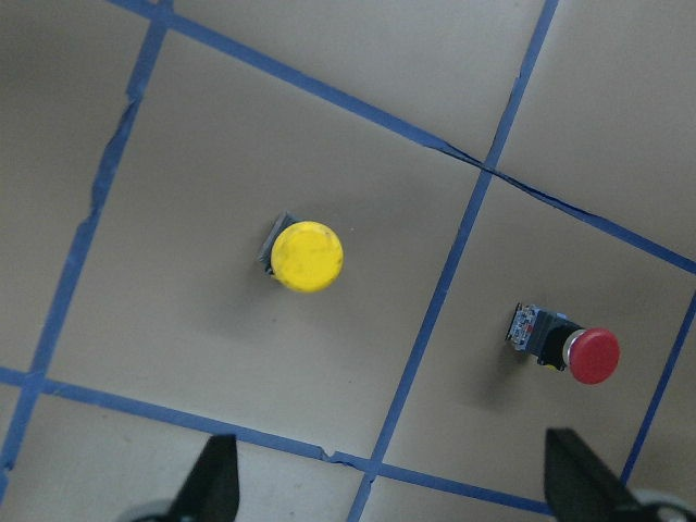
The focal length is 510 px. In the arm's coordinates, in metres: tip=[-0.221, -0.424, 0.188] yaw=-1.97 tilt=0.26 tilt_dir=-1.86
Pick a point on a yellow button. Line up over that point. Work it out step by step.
Yellow button: at (308, 250)
Spot straight below the gripper: (296, 323)
Offset right in the image ~ -0.005 m, after correcting for the viewing angle (in raw pixels, the point is right of the landing spot)
Offset up in the image ~ 0.055 m
Image right, in the arm's axes = (cos(yaw), sin(yaw)) = (cos(-1.97), sin(-1.97)) = (-0.389, -0.921)
Image up, in the arm's axes = (-sin(yaw), cos(yaw)) = (0.921, -0.389)
Move = offset right * image right + offset up * image up = -0.005 * (-0.389, -0.921) + 0.055 * (0.921, -0.389) = (0.053, -0.017) m
New position = tip + move = (-0.221, -0.424) + (0.053, -0.017) = (-0.168, -0.441) m
Length of the move = sqrt(0.053**2 + (-0.017)**2) = 0.056 m
Lined up to begin with (within 0.02 m)? 0.056 >= 0.02, so no
